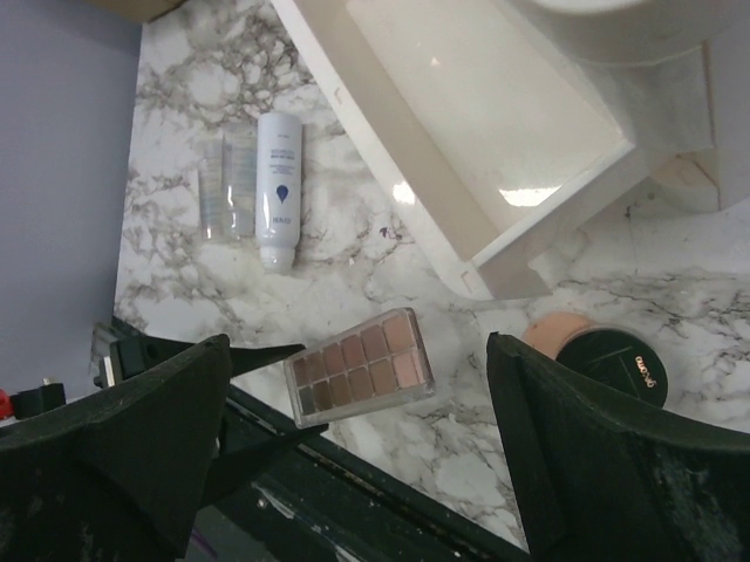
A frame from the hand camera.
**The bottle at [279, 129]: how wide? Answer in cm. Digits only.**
4.2

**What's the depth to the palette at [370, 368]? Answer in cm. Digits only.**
28.0

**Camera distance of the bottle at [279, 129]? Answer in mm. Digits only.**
441

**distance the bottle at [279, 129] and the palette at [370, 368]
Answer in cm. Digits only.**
27.3

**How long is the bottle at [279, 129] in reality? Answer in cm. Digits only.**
15.4

